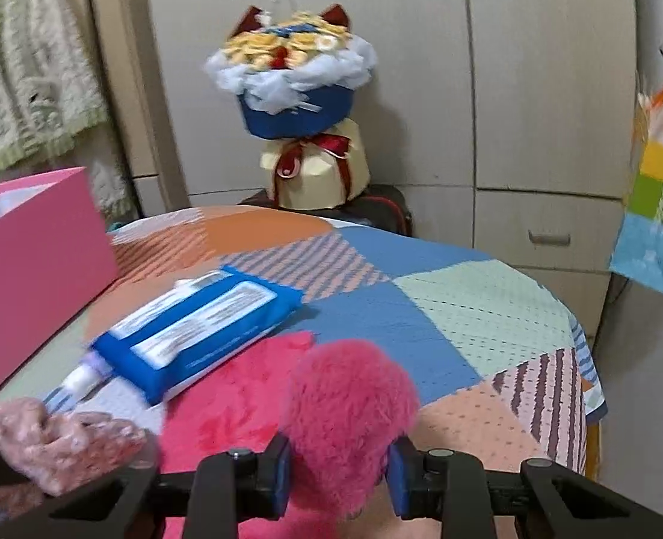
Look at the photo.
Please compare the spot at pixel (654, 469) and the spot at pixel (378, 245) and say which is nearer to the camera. the spot at pixel (378, 245)
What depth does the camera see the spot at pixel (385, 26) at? about 80.7 centimeters
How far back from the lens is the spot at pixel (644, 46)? about 68.3 centimeters
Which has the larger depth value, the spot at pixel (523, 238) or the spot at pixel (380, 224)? the spot at pixel (523, 238)
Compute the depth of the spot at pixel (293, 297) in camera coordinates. about 27.9 centimeters
